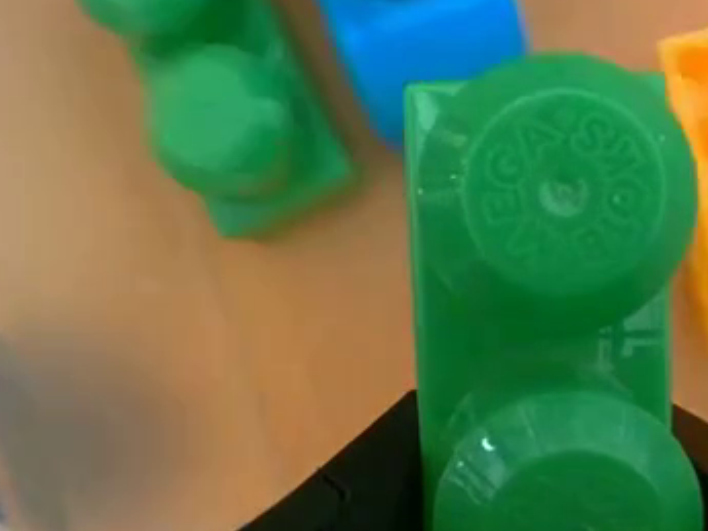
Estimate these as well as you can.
Determine whether the spot at x=66, y=277 is located at a distance greater than 0.4m from the camera.

No

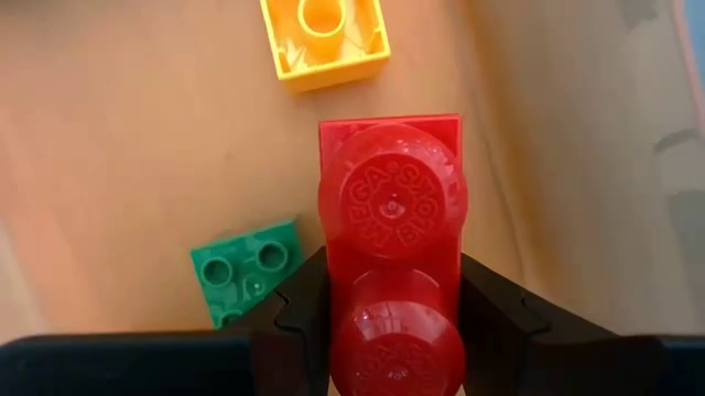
Determine whether the spot at x=377, y=320 is located at a distance greater than 0.13m from the camera.

No

